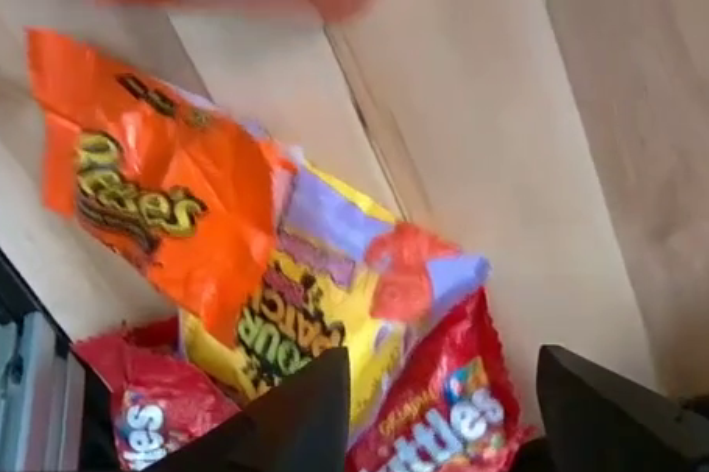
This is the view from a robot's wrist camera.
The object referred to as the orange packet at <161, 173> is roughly 8 cm long.
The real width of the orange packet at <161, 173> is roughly 4 cm.
